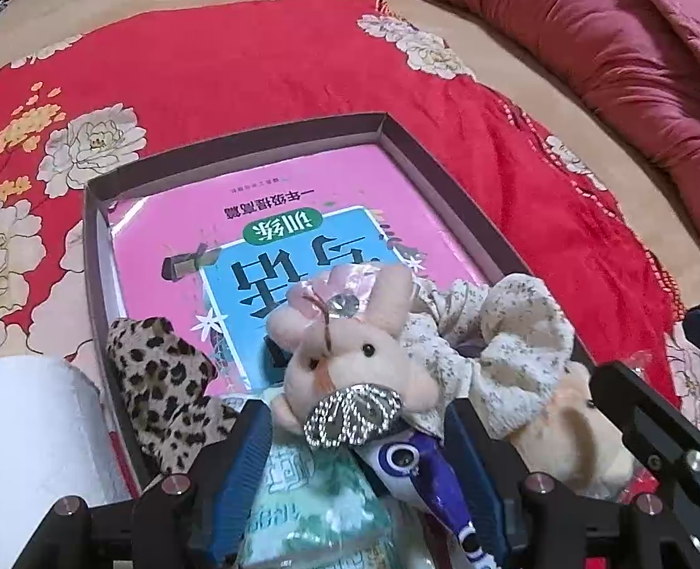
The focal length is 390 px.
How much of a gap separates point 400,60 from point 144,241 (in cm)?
36.4

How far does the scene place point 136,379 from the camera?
118mm

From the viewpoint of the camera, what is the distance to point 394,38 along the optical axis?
0.450 meters

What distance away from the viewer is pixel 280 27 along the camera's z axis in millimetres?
420

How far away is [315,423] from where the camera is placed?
11.6 centimetres

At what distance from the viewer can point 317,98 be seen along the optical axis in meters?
0.339

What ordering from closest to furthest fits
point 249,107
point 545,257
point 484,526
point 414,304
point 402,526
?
point 484,526, point 402,526, point 414,304, point 545,257, point 249,107

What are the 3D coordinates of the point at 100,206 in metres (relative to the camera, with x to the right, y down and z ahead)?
(-0.156, -0.051, 0.205)

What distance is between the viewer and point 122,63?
1.108 feet

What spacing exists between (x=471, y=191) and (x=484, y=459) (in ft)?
0.786

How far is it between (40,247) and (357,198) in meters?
0.229

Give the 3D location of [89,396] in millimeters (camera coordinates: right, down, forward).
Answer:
(-109, 45, 132)

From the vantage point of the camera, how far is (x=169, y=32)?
1.251 feet

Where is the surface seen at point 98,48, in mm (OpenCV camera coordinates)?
(-319, -304, 351)

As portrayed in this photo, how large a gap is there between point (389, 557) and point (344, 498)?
1.65 inches

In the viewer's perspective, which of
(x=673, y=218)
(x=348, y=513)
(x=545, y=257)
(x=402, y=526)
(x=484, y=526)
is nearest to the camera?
(x=484, y=526)

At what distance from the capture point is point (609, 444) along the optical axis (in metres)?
0.113

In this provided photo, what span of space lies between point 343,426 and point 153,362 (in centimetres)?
6.8

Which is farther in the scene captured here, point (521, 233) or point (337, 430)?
point (521, 233)

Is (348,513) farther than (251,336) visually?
No

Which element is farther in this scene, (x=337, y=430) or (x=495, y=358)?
(x=495, y=358)

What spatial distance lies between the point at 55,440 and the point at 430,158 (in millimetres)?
266

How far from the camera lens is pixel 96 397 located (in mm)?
141
